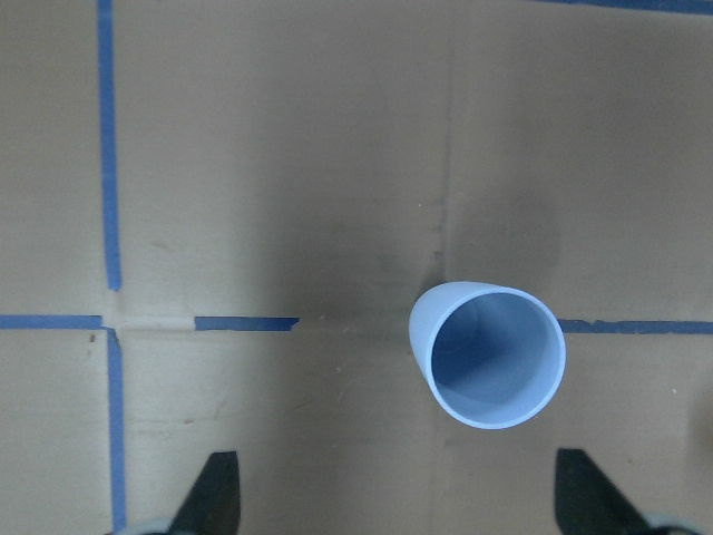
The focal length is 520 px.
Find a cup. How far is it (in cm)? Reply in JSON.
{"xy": [486, 340], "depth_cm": 36.8}
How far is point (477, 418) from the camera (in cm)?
28.8
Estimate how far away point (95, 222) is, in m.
0.352
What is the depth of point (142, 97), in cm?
34.5
